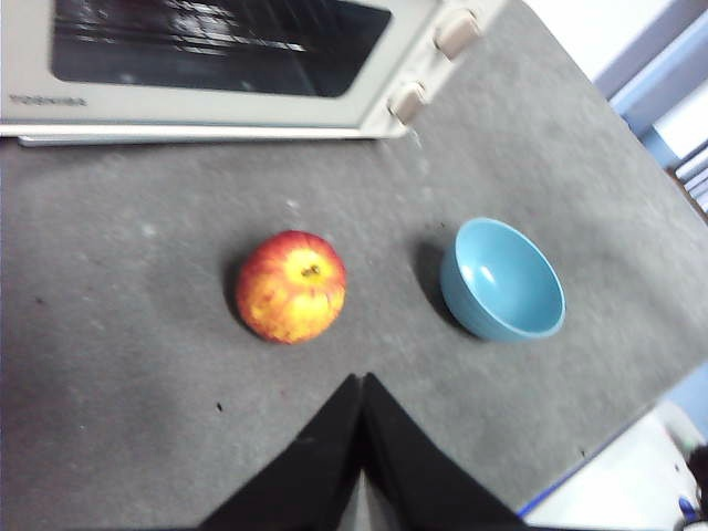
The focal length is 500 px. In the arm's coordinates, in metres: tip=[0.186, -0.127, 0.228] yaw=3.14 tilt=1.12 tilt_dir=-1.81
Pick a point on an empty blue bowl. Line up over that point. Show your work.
Empty blue bowl: pixel (503, 279)
Going straight down, the gripper lands: below the image
Gap right in the image ≈ 0.248 m
Gap up in the image ≈ 0.259 m
Image right, in the arm's axes = (cos(yaw), sin(yaw)) = (cos(3.14), sin(3.14)) = (-1.000, 0.002)
Image up, in the arm's axes = (-sin(yaw), cos(yaw)) = (-0.002, -1.000)
Move = gap right * image right + gap up * image up = 0.248 * (-1.000, 0.002) + 0.259 * (-0.002, -1.000) = (-0.249, -0.259) m
Target = tip + move = (0.186, -0.127) + (-0.249, -0.259) = (-0.063, -0.386) m
Length of the move = sqrt((-0.249)^2 + (-0.259)^2) = 0.359 m
Lined up before moving (within 0.02 m)? 0.359 >= 0.02, so no
